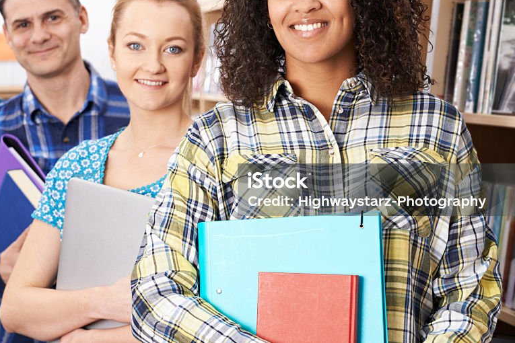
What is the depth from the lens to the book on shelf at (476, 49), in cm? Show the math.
Edges: (481, 0), (468, 112)
Actual size parallel to the image plane ~ 17.8 cm
Apparent size = sqrt((481 - 468)**2 + (112 - 0)**2) = 113 px
Focal length ~ 1710 px
Depth = focal length * actual size / apparent size = 1710 * 17.8 / 113 = 269.4 cm
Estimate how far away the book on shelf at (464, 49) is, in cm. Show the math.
Edges: (470, 0), (458, 109)
Actual size parallel to the image plane ~ 17.6 cm
Apparent size = sqrt((470 - 458)**2 + (109 - 0)**2) = 110 px
Depth = focal length * actual size / apparent size = 1710 * 17.6 / 110 = 273.6 cm
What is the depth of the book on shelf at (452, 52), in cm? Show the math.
Edges: (459, 1), (447, 101)
Actual size parallel to the image plane ~ 16.0 cm
Apparent size = sqrt((459 - 447)**2 + (101 - 1)**2) = 101 px
Depth = focal length * actual size / apparent size = 1710 * 16.0 / 101 = 270.9 cm
